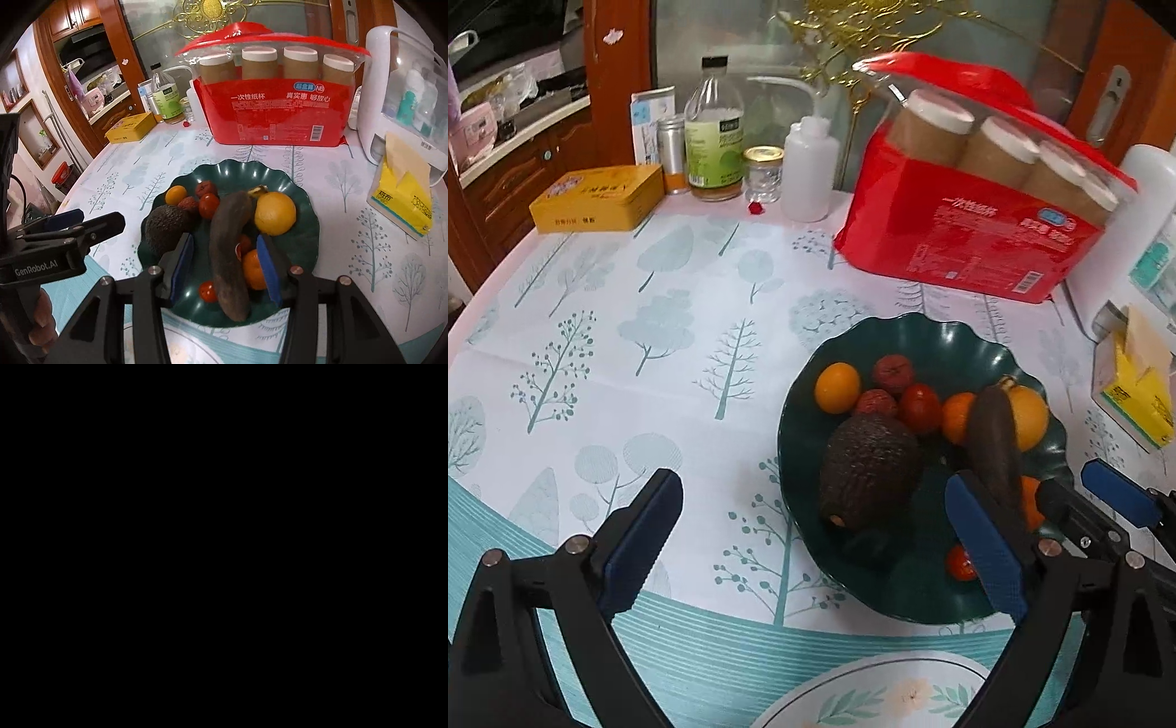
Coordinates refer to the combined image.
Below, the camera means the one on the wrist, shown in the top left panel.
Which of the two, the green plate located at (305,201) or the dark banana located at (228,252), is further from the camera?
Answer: green plate
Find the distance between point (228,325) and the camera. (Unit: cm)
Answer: 13.7
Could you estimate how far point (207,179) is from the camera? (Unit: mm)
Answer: 277
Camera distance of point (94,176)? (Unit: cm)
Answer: 40.5
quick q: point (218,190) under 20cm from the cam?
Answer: No.
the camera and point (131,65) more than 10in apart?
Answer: Yes.
